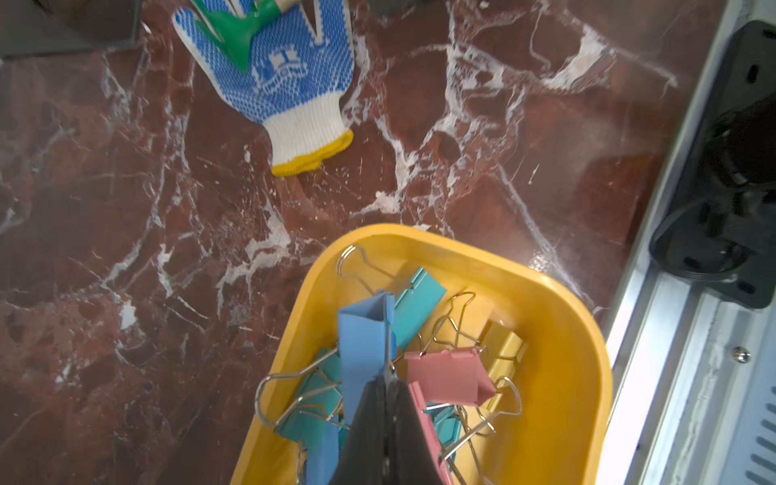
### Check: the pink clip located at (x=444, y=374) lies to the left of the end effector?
no

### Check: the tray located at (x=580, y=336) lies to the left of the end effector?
no

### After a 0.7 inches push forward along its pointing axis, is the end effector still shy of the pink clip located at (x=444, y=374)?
yes

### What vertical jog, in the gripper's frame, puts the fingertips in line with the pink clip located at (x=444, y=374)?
1.6 inches down

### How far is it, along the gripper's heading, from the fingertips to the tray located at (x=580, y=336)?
about 1.8 inches

